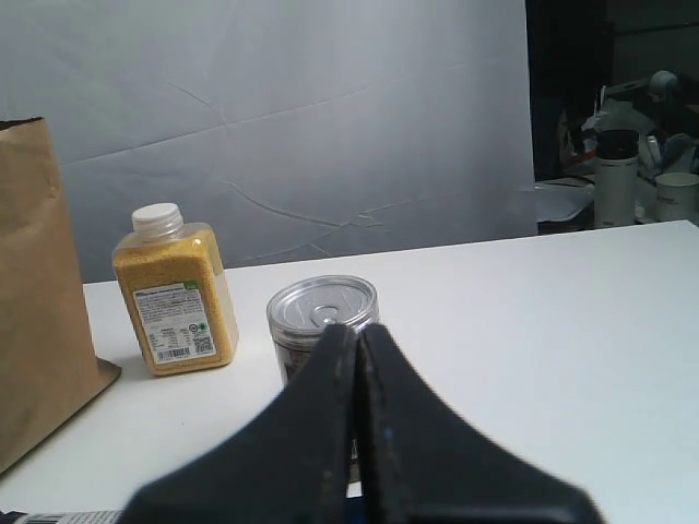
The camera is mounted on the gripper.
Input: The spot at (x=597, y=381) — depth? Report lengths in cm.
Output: Approx. 42.5 centimeters.
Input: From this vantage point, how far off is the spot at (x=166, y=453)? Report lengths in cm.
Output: Approx. 41.7 centimeters.
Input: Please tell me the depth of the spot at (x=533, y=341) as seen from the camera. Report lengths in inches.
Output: Approx. 19.0 inches.
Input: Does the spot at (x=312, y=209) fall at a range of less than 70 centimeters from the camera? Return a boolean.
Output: False
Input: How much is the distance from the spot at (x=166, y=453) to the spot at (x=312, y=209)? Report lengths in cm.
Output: Approx. 56.5 centimeters.
